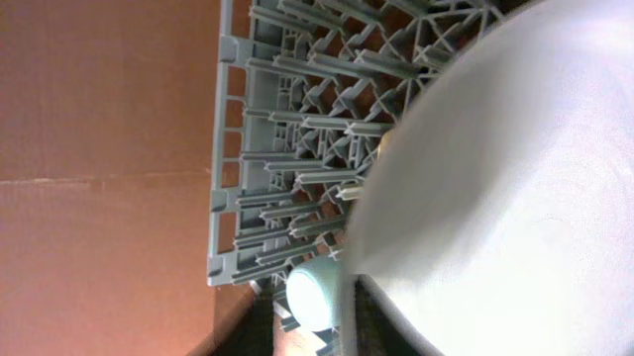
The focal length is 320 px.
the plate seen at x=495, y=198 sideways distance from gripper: right: 8.0 cm
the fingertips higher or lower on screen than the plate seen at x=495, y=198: lower
